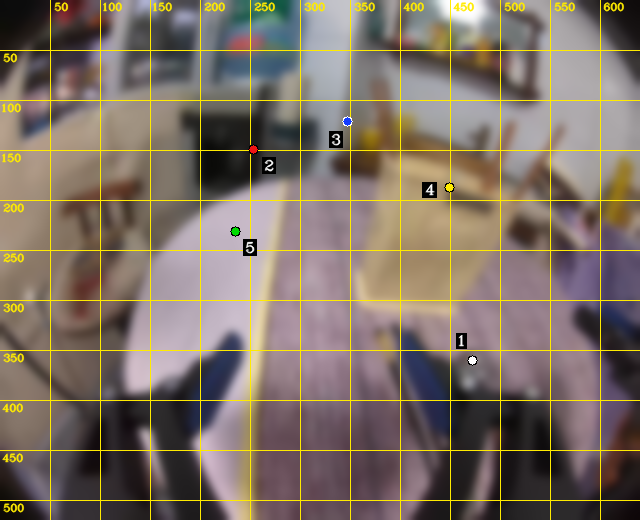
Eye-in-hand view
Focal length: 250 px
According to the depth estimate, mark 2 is 67.5 centimetres from the camera.
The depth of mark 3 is 80.8 centimetres.
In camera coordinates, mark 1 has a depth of 21.1 centimetres.
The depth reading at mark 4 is 17.0 centimetres.
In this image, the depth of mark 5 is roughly 34.6 centimetres.
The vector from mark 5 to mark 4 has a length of 29.0 centimetres.
